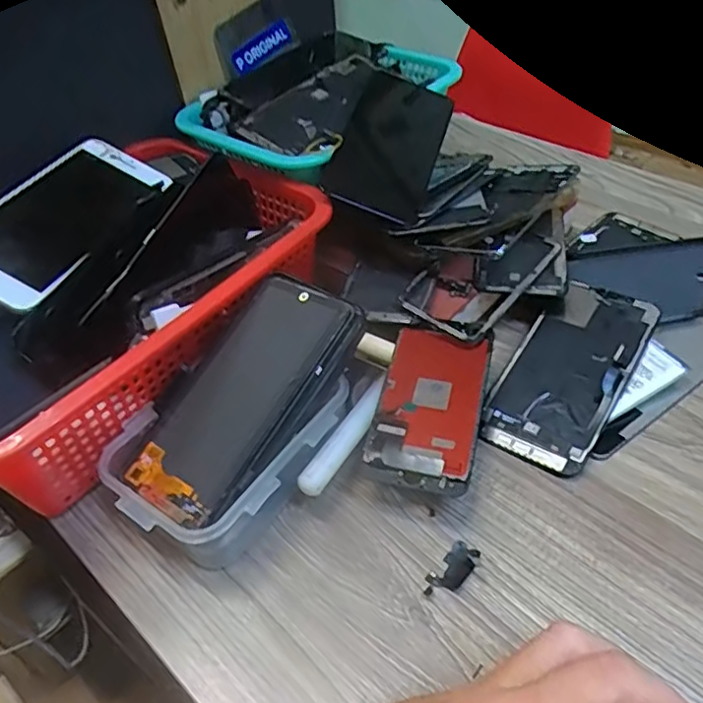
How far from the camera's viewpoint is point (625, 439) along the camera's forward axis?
1.285 ft

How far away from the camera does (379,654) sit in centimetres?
31.6

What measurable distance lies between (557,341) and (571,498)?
0.120m

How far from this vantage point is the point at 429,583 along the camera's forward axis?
33.7cm

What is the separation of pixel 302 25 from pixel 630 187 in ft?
1.154

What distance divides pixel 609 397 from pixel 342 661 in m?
0.229

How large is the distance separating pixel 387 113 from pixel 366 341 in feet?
0.592

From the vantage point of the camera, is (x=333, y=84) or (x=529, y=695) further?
(x=333, y=84)

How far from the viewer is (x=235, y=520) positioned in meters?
0.324

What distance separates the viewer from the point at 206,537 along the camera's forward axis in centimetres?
31.7

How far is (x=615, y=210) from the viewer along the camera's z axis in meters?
0.561

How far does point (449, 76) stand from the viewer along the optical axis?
0.551 meters

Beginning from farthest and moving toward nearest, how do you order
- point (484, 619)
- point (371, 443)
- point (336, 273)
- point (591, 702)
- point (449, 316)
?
point (336, 273), point (449, 316), point (371, 443), point (484, 619), point (591, 702)

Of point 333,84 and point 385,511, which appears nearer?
point 385,511

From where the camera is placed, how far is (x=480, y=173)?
0.509m

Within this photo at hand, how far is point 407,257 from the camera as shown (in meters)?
0.456

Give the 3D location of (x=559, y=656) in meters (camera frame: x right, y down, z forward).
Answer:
(0.081, 0.119, 0.241)

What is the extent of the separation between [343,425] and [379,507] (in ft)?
0.177

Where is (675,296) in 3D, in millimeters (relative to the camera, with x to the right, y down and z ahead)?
(250, -42, 475)

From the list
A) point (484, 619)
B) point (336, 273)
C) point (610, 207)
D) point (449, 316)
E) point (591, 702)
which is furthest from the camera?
point (610, 207)

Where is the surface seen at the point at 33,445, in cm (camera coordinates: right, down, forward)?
(-16.4, 4.9, 31.9)

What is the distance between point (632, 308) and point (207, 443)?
31.1 centimetres

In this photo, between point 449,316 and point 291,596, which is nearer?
point 291,596
